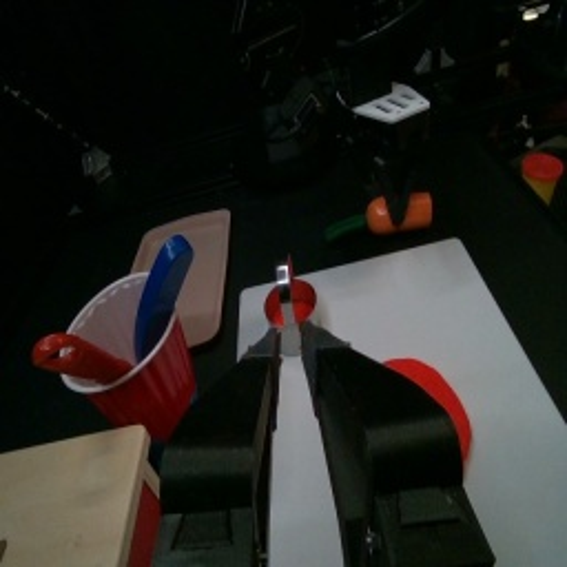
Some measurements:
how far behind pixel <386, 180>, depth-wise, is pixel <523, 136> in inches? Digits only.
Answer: 7.4
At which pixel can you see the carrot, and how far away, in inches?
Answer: <419, 211>, 15.7in
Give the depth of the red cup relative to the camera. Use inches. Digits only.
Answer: 10.3
